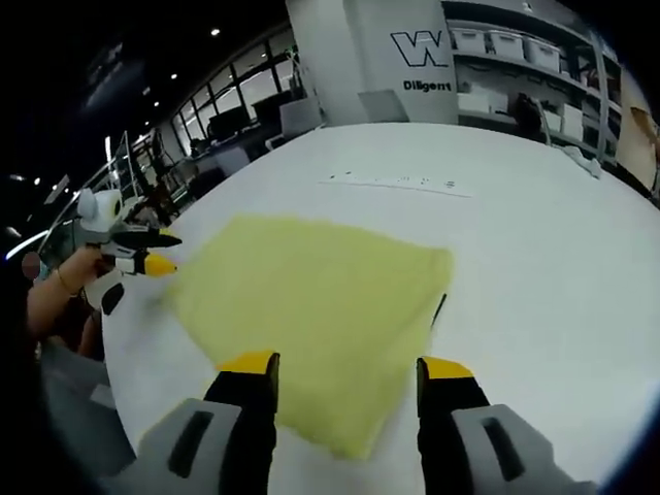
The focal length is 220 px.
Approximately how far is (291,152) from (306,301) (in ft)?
2.20

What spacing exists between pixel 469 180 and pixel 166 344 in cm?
53.6

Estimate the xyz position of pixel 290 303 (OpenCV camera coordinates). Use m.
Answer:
(-0.051, 0.045, 0.208)

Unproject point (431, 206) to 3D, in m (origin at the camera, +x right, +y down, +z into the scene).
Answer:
(0.129, -0.074, 0.288)

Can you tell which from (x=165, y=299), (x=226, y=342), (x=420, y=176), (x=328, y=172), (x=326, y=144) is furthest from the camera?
(x=326, y=144)

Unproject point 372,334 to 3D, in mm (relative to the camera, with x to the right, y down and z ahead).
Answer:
(25, 62, 167)

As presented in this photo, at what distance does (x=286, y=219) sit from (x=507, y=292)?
319 mm

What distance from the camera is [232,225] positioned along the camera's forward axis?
37.3 centimetres

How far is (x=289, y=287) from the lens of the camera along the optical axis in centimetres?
22.4

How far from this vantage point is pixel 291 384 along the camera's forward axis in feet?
0.49

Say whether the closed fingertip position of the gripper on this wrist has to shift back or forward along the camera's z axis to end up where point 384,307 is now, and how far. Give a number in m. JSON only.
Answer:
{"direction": "forward", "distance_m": 0.056}

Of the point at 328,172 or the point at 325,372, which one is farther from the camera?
the point at 328,172

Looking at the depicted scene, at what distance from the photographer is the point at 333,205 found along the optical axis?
33.8 cm

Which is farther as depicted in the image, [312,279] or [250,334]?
[312,279]

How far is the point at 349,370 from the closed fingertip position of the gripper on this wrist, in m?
0.04

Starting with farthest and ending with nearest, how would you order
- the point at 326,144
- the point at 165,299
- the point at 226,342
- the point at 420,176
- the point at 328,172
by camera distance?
the point at 326,144 > the point at 328,172 > the point at 420,176 > the point at 165,299 > the point at 226,342

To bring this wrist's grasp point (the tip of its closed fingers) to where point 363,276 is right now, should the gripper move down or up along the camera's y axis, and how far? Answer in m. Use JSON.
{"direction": "up", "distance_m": 0.037}

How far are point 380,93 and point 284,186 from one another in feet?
6.74

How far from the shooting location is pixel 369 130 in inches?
29.59

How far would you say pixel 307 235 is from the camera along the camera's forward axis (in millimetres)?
288

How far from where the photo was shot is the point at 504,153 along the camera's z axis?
427mm

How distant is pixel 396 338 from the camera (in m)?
0.16

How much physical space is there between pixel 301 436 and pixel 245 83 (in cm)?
421.2

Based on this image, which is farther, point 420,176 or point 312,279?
point 420,176

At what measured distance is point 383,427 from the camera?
114 millimetres

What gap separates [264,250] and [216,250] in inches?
4.30

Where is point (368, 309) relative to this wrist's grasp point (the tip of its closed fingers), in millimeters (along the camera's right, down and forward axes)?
(12, -10, 58)
